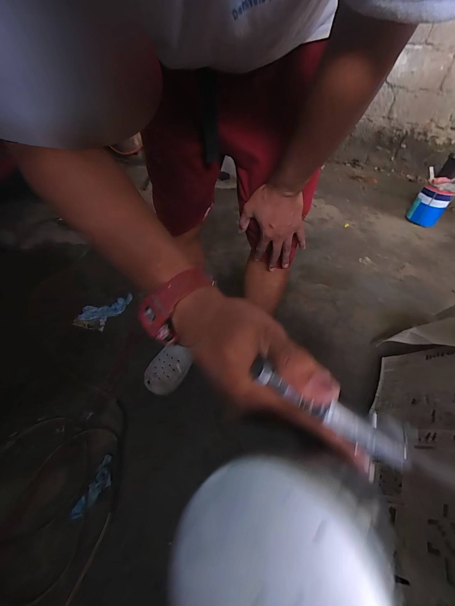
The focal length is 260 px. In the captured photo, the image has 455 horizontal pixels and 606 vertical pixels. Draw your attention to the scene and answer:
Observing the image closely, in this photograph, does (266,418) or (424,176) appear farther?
(424,176)

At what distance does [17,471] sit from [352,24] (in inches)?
41.56

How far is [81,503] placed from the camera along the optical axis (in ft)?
2.008

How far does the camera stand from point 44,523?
0.582 m

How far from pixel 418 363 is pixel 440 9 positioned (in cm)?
80.9

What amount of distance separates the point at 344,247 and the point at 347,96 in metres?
1.230

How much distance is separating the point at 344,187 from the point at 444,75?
95.3 centimetres

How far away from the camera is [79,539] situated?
56.9 cm

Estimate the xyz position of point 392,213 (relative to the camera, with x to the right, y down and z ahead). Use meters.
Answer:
(1.078, -0.587, 1.714)

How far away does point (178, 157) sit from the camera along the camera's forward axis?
50.2 cm

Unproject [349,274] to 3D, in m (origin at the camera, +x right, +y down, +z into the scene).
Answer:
(0.585, -0.137, 1.256)

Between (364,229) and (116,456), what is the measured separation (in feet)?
5.297

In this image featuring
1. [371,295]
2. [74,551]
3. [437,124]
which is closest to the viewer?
[74,551]

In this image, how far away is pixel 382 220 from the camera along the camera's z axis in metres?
1.642

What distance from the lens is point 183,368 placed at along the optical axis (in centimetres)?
81.1

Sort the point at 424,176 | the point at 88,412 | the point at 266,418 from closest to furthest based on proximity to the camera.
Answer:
the point at 266,418 → the point at 88,412 → the point at 424,176

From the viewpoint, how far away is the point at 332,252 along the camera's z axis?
1.358 metres

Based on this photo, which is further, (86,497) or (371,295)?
(371,295)

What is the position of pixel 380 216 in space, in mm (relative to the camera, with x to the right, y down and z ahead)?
(969, -551, 1663)

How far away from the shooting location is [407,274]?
1265mm

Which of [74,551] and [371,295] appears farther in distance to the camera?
[371,295]

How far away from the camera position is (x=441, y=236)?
4.907 feet

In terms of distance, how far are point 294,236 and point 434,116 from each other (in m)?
2.293
